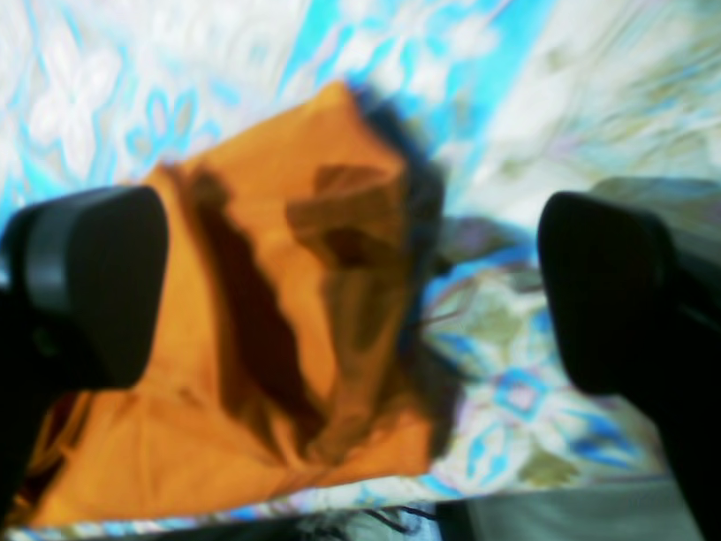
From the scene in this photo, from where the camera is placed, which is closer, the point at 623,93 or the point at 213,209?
the point at 623,93

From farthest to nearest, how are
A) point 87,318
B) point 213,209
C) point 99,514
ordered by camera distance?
1. point 99,514
2. point 213,209
3. point 87,318

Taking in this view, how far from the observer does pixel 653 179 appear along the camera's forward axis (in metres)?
0.134

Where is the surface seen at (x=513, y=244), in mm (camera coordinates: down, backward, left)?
(-8, -150, -47)

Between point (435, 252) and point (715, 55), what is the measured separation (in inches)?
3.62

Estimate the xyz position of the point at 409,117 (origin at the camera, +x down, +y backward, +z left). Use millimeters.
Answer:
(-54, -168, -17)

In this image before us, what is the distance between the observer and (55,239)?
0.064 meters

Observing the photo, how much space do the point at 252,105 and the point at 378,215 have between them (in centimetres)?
8.3

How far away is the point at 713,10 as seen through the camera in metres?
0.128

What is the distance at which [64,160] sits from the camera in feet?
0.857

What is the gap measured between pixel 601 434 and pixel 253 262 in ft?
0.402

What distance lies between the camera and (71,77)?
0.259 m

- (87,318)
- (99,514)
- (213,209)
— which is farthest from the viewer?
(99,514)

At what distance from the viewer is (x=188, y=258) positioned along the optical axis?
0.172 m

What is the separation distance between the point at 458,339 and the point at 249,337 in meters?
0.074

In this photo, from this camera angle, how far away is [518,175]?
5.91 inches

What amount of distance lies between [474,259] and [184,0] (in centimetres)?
18.3

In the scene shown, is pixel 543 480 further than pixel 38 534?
No

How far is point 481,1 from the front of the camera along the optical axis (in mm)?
157

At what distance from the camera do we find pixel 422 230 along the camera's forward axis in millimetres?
164

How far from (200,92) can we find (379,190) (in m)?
0.111

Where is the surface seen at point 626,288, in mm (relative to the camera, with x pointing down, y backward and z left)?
(3, -70, -38)

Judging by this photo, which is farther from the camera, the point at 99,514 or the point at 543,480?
the point at 99,514
